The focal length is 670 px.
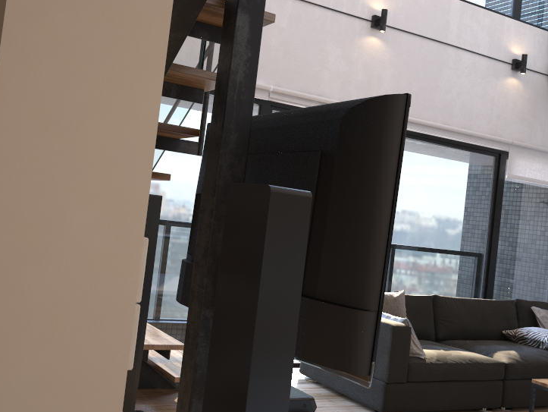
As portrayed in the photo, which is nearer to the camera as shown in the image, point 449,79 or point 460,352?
point 460,352

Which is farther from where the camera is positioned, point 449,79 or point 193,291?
point 449,79

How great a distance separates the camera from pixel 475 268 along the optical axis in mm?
6410

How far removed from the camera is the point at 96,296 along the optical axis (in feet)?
1.72

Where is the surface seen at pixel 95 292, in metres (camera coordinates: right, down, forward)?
(-0.14, 0.07, 0.52)

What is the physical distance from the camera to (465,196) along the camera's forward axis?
6.31 metres

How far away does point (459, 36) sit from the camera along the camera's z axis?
6076 millimetres

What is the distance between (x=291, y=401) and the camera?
2.11 meters

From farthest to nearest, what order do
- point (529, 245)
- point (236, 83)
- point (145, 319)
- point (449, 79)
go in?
point (529, 245), point (449, 79), point (145, 319), point (236, 83)

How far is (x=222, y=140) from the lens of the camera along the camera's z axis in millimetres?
2101

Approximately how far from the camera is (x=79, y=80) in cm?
51

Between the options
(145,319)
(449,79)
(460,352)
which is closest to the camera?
(145,319)

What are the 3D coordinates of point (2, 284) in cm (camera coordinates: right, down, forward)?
(-20, 6, 49)

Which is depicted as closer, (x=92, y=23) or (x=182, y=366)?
(x=92, y=23)

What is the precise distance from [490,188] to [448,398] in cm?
262

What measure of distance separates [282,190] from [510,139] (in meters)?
5.83

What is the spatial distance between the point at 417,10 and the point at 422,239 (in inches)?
79.2

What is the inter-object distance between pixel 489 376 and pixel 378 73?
2537 mm

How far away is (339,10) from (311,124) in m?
3.71

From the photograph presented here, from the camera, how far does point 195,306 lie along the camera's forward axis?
2130 millimetres

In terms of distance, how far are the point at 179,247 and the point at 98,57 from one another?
14.5 feet

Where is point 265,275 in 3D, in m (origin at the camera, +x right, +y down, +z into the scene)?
(-0.01, 0.11, 1.03)

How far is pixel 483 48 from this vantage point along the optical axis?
623 centimetres
